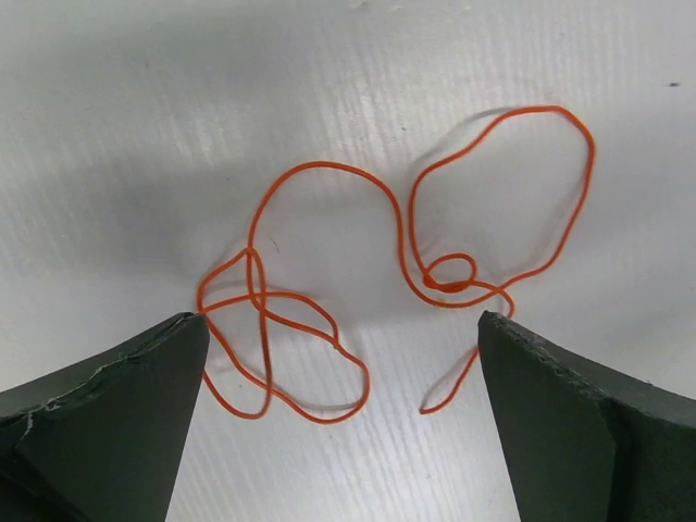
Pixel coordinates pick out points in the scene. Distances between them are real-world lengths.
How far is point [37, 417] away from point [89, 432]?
15 millimeters

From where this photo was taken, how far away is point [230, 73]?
151 millimeters

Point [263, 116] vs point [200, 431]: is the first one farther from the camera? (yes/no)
no

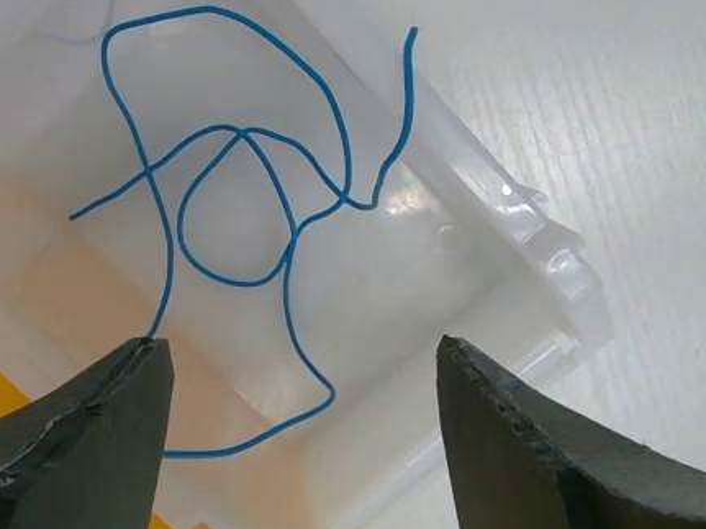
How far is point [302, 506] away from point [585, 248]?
135 millimeters

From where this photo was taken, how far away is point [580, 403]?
265 millimeters

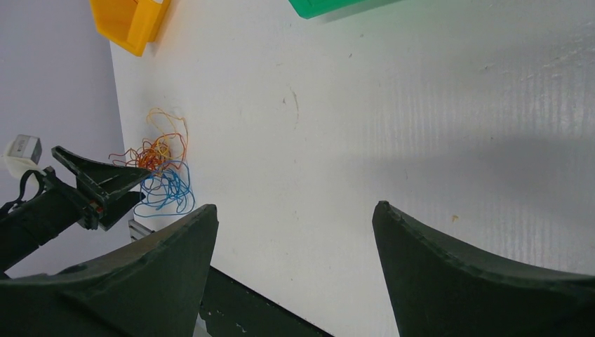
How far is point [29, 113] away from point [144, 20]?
439 millimeters

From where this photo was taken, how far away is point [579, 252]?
154 millimeters

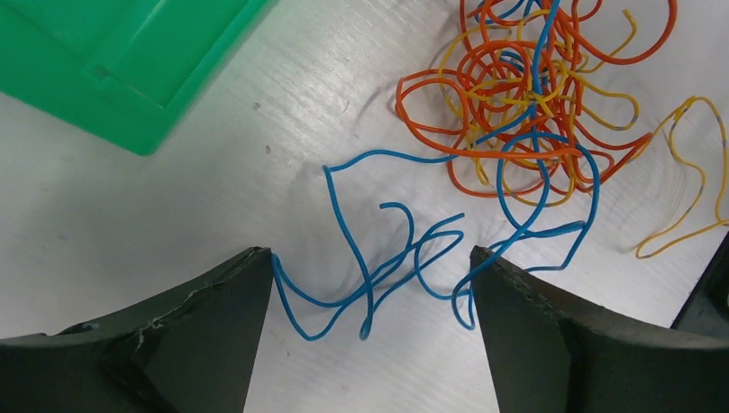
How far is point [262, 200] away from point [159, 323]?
83 millimeters

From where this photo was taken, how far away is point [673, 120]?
214 millimeters

